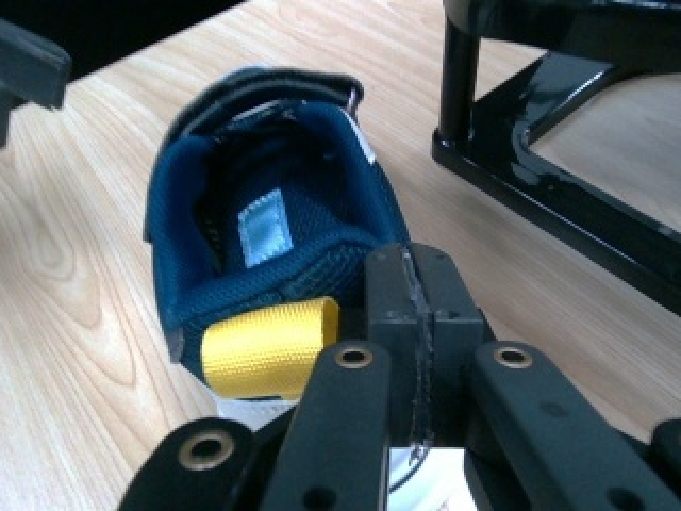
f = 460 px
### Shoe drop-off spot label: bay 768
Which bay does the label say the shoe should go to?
Bay 768

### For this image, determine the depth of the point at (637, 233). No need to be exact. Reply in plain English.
Looking through the camera, the point at (637, 233) is about 19 cm away.

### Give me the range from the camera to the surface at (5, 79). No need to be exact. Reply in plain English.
The distance from the camera to the surface at (5, 79) is 19 cm.

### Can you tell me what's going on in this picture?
A gripper with dark fingers is reaching toward a small navy blue shoe with a yellow tab at its heel. The shoe rests on a light wood-grain surface. A glossy black frame stands off to the right.

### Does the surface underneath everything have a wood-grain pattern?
Yes, it has a light wood-grain pattern.

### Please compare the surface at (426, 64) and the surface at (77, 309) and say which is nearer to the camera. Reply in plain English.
Looking at the surface at (426, 64) and the surface at (77, 309), what sits nearer the lens is the surface at (77, 309).

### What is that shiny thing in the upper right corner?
It's a glossy black frame-like structure with an upright post and a flat base.

